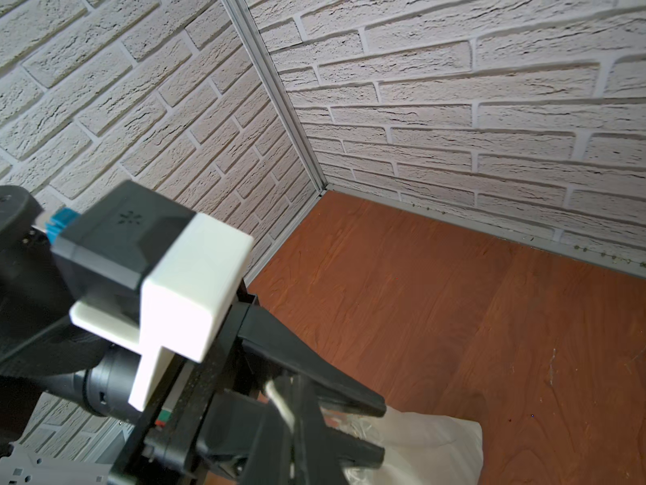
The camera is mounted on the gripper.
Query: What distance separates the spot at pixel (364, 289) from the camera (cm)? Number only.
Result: 62.8
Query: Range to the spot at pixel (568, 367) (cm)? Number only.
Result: 43.5
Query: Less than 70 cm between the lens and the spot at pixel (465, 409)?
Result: yes
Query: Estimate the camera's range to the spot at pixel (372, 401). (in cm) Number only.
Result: 14.4
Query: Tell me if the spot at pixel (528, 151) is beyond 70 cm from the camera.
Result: no
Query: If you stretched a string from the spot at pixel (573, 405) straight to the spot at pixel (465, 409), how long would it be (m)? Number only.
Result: 0.129
